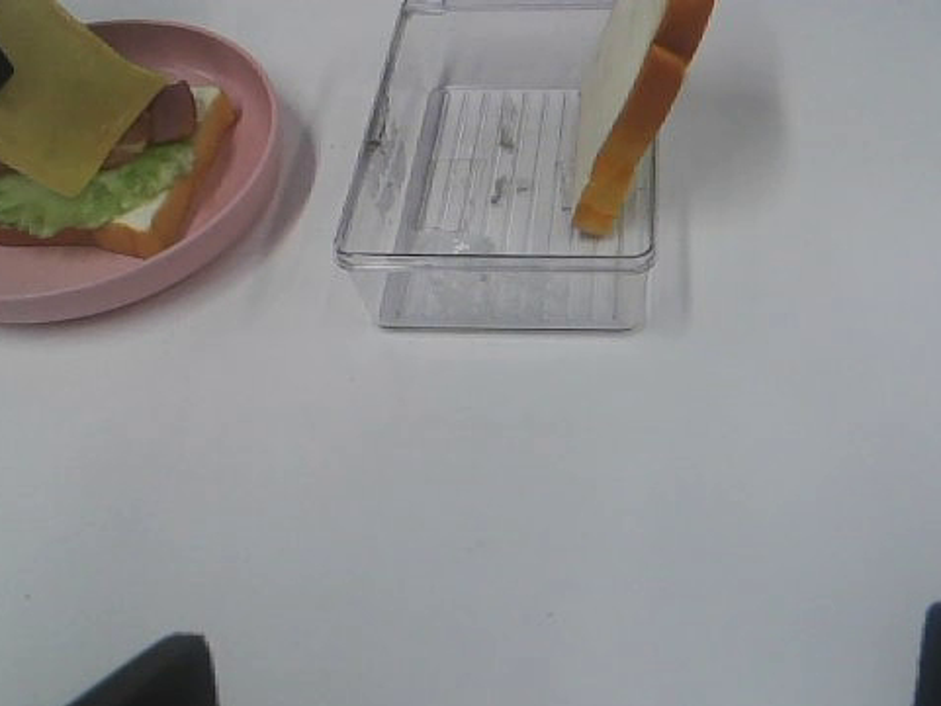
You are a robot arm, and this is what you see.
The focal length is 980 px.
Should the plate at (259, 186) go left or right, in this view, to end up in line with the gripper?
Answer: right
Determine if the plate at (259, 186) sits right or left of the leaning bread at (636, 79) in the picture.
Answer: left
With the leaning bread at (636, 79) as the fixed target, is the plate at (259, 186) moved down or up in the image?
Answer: up
